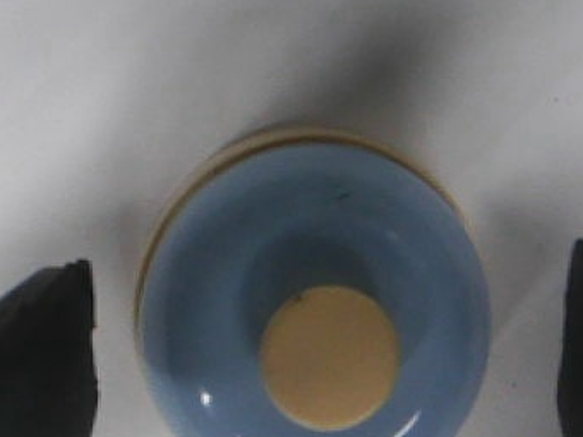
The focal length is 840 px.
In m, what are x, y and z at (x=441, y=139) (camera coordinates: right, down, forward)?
(0.028, -0.015, 0.158)

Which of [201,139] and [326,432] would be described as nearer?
[326,432]

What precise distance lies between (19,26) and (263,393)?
0.08 metres

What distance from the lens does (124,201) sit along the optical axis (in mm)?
159

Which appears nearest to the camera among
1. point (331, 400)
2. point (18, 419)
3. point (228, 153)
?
point (18, 419)

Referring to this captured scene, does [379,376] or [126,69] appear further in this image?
[126,69]

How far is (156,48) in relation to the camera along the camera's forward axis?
0.15 metres

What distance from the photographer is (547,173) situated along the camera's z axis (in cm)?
15.9

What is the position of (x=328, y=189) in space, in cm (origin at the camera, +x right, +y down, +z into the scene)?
(0.6, -0.5, 13.3)

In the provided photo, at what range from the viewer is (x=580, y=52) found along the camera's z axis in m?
0.16

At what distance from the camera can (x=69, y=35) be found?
6.06 inches

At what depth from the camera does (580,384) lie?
0.12 meters

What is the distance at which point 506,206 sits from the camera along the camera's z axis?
0.16m

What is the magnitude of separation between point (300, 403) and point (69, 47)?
0.08 metres

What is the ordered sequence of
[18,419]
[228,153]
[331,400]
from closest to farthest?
[18,419] → [331,400] → [228,153]

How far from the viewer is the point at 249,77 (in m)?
0.15

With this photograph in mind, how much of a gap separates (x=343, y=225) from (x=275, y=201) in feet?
0.04

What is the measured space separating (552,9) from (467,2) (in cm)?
1.6

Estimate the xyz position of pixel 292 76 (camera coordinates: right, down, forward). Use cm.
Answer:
(0.0, -2.7, 15.6)

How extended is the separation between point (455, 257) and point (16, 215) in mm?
81

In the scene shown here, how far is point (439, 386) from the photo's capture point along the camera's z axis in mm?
129
